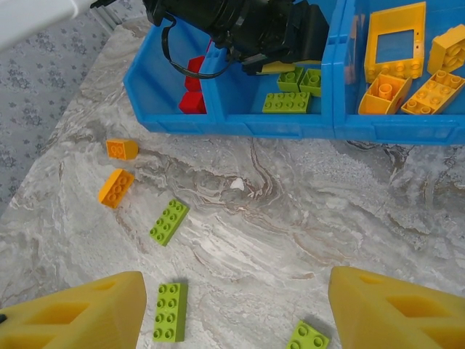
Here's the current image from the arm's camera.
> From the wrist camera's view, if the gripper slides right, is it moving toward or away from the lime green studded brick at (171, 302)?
away from
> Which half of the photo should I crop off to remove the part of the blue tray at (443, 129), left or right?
right
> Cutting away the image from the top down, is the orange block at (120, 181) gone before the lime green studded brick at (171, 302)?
yes
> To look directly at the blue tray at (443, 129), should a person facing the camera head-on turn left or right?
left
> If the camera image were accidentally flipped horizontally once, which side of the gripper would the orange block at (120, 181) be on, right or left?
right
